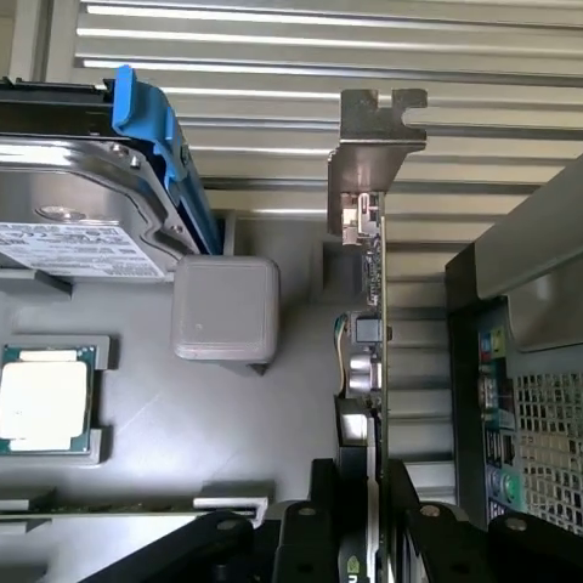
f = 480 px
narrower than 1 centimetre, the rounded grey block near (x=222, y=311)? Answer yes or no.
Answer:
no
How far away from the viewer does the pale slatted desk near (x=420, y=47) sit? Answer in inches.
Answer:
12.6 inches
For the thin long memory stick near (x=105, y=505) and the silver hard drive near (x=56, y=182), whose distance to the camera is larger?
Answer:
the thin long memory stick
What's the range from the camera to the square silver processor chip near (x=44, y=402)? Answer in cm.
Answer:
23.7 centimetres
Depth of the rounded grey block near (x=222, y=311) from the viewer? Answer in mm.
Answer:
127 millimetres
